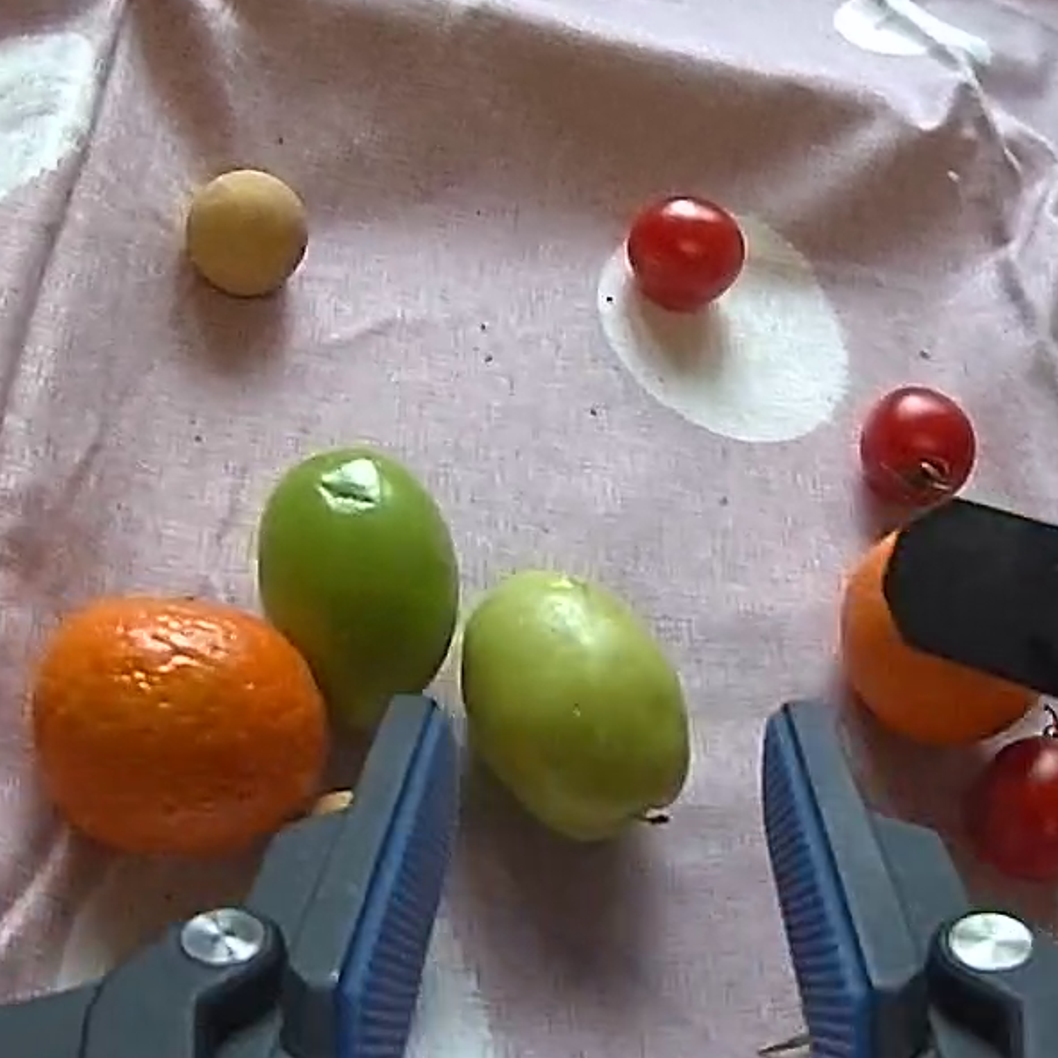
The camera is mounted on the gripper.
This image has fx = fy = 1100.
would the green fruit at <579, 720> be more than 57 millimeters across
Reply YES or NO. NO.
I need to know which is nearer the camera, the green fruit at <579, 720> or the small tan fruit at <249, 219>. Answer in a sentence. Comparing how far the green fruit at <579, 720> and the small tan fruit at <249, 219> are from the camera, the nearer is the green fruit.
